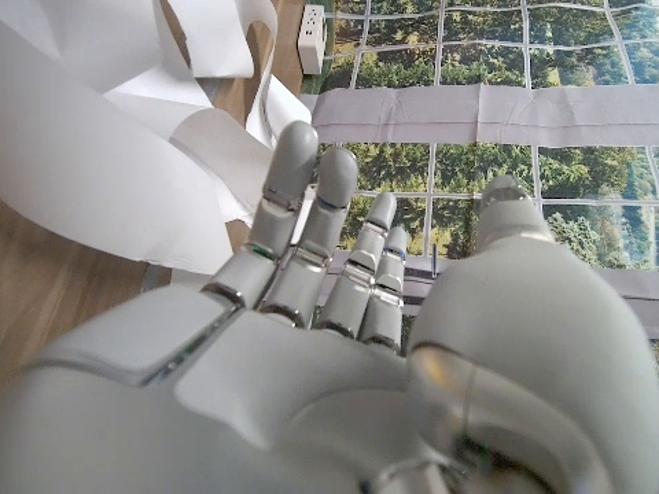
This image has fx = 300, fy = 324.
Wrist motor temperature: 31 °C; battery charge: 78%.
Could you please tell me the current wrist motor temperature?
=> 31 °C
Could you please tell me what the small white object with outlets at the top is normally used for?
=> It is normally used to supply electrical power to plugged-in devices.
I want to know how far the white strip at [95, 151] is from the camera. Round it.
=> 19 centimetres
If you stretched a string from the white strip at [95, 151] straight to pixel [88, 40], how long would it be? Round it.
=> 6 centimetres
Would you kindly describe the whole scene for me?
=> A grey robotic hand with jointed fingers reaches over a surface. Loose, curling white material lies on a wood-look surface to the left. Behind the hand is a printed picture of greenery divided by pale grid lines, with a greyish band running across it.
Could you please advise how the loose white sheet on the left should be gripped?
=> Gently, to avoid creasing or tearing it.
